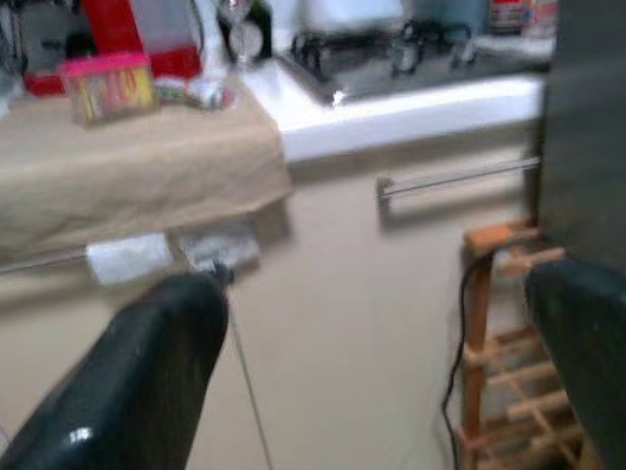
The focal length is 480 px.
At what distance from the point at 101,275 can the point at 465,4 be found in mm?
721

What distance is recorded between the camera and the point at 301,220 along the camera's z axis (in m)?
0.521

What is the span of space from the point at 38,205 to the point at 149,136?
11.2 cm

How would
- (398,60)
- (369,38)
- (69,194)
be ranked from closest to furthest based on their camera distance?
(69,194), (398,60), (369,38)

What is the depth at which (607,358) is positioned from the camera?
7.4cm

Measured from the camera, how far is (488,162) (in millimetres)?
533

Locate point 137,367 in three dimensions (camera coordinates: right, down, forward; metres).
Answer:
(-0.023, 0.018, 0.066)

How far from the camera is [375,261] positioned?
0.561 metres

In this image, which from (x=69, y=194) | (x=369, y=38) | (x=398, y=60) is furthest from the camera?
(x=369, y=38)

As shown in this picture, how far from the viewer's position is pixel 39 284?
477 mm

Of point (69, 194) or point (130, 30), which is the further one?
point (130, 30)

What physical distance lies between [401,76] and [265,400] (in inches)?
16.89

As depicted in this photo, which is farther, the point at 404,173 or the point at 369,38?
the point at 369,38

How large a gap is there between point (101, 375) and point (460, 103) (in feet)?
1.590

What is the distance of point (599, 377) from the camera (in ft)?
0.254

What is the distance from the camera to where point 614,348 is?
0.234ft

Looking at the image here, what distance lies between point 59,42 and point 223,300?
2.924 ft

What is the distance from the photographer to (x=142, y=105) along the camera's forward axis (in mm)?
542

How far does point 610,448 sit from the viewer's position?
0.077 m

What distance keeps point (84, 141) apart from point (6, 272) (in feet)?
0.456

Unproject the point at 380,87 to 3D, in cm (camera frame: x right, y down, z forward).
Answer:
(7.2, -15.8, 51.4)

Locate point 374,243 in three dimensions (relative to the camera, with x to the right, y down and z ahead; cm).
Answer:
(7.0, 1.0, 55.1)

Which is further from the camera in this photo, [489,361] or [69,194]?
[489,361]
